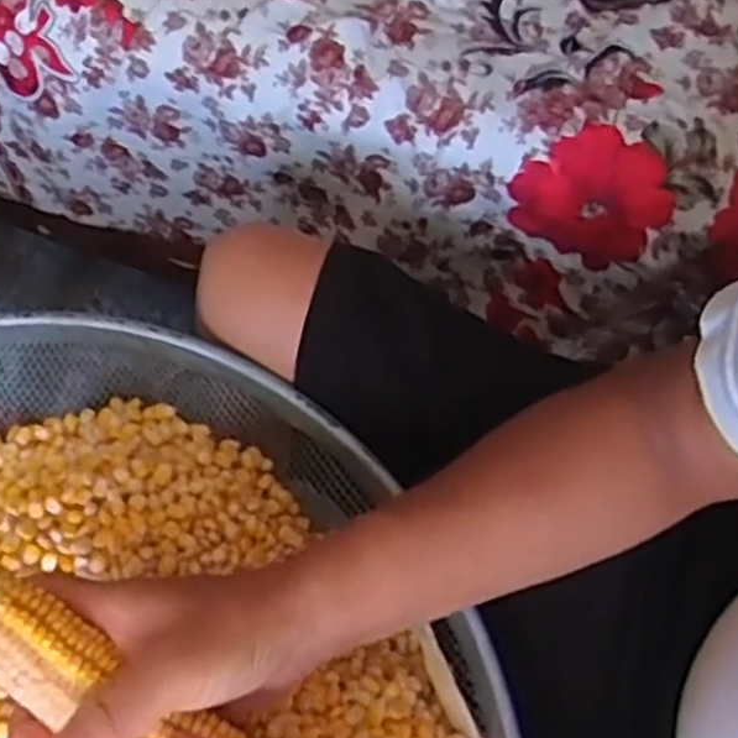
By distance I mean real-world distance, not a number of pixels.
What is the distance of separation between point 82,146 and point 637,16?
453mm

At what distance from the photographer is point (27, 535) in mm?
494

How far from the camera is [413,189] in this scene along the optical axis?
64.6cm

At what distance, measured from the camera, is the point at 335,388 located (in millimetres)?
525

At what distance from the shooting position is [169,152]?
0.705 meters

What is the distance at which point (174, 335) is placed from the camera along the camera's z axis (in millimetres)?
528

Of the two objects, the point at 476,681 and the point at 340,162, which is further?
the point at 340,162

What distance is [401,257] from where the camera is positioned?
721mm

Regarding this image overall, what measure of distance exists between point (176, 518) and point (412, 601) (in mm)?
147

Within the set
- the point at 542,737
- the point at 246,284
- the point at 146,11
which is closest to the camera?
the point at 542,737

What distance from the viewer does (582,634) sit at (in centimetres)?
50.6

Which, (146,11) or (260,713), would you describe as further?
(146,11)

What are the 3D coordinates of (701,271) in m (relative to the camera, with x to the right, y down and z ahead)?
(0.237, -0.072, 0.650)

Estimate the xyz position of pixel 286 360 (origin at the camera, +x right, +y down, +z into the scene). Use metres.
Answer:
(-0.050, -0.006, 0.528)

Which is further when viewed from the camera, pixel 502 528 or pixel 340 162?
pixel 340 162

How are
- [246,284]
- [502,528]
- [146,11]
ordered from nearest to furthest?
[502,528] < [246,284] < [146,11]

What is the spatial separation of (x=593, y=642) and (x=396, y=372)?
17.7 cm

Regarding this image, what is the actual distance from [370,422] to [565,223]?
0.762 ft

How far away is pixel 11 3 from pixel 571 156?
0.422 metres

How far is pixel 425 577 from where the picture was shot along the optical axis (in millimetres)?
439

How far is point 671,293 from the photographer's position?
677mm

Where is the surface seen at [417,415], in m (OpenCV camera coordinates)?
(0.027, 0.026, 0.521)

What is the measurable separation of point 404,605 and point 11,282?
2.620 feet
